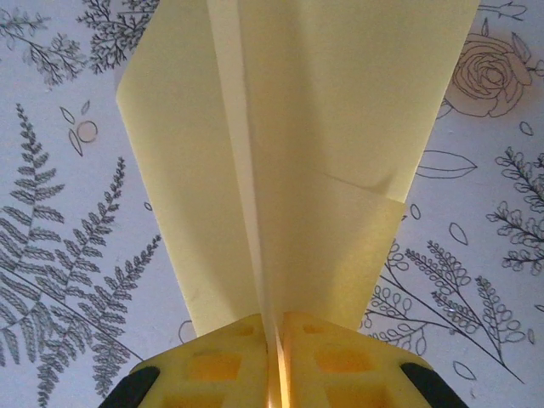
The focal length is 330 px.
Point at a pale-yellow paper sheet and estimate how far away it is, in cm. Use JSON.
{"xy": [278, 116], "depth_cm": 10.1}
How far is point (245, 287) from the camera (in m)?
0.10
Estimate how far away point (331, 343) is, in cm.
7.2
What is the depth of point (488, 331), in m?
0.09
